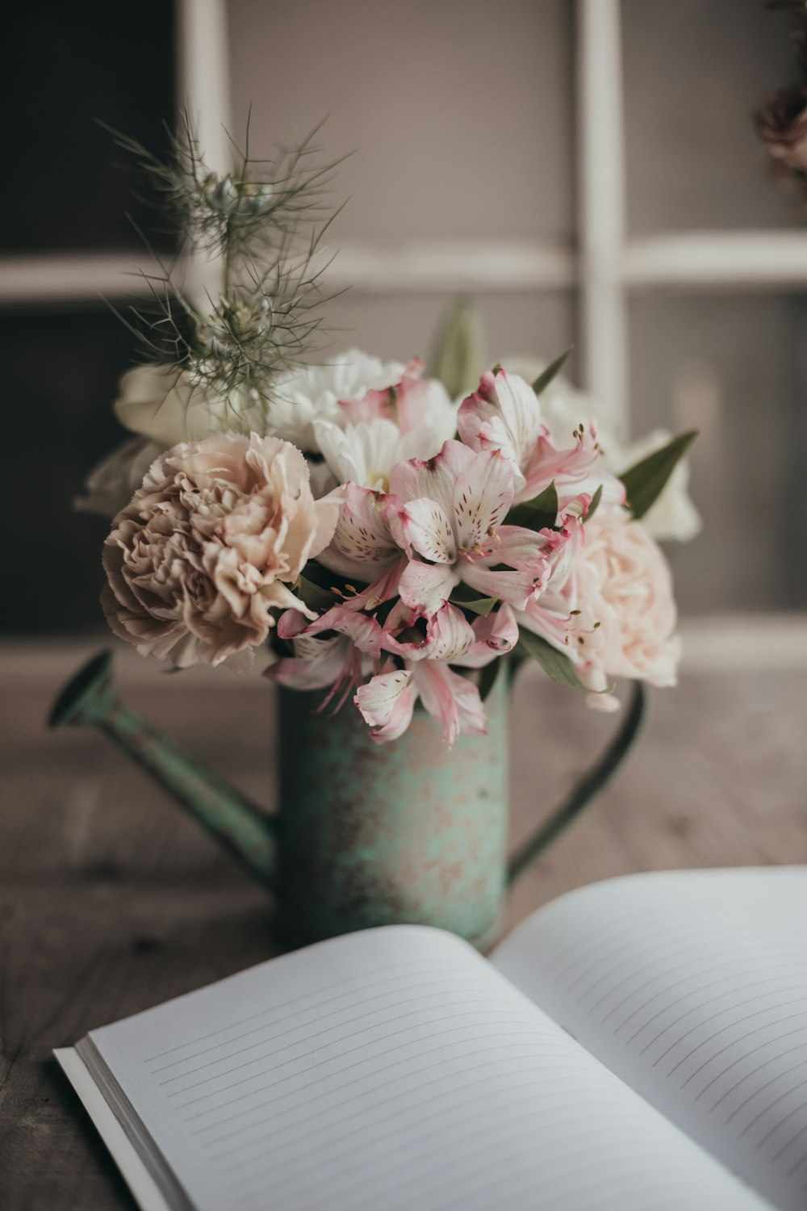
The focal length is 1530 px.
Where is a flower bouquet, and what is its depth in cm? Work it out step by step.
Pixel: (373, 556)
Edge pixels: (179, 157), (494, 919)
Span in pixels = √((494 - 179)² + (919 - 157)²) = 825 px
Actual span ≈ 27.6 cm
Depth = focal length × actual span / span in pixels = 1530 × 27.6 / 825 = 51.2 cm
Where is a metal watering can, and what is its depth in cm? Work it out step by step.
Pixel: (358, 811)
Edge pixels: (48, 724), (547, 845)
Span in pixels = √((547 - 48)² + (845 - 724)²) = 513 px
Actual span ≈ 19.0 cm
Depth = focal length × actual span / span in pixels = 1530 × 19.0 / 513 = 56.7 cm
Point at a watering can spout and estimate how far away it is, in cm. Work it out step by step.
Pixel: (171, 767)
Edge pixels: (72, 680), (275, 859)
Span in pixels = √((275 - 72)² + (859 - 680)²) = 271 px
Actual span ≈ 10.3 cm
Depth = focal length × actual span / span in pixels = 1530 × 10.3 / 271 = 58.2 cm
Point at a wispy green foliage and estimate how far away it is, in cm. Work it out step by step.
Pixel: (244, 257)
Edge pixels: (227, 395), (247, 131)
Span in pixels = √((247 - 227)² + (395 - 131)²) = 265 px
Actual span ≈ 9.2 cm
Depth = focal length × actual span / span in pixels = 1530 × 9.2 / 265 = 53.1 cm
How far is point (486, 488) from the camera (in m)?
0.478
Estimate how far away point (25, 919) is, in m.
0.608
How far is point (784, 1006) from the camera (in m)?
0.490
